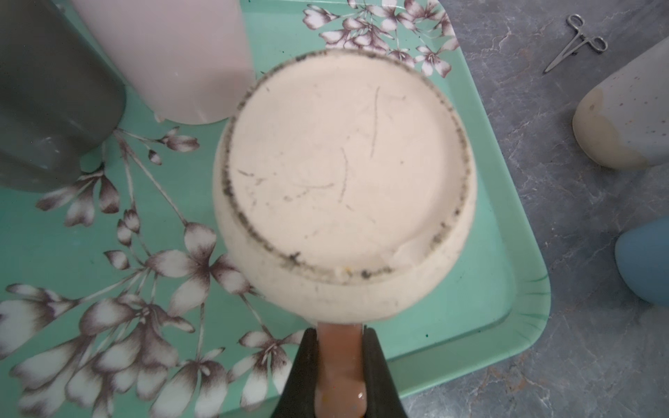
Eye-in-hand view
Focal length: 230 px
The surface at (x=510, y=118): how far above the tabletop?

0.0 cm

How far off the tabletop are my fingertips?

5.7 cm

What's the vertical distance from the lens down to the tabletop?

16.1 cm

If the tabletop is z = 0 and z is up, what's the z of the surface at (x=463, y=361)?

1.6 cm

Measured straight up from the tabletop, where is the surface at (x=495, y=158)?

1.6 cm

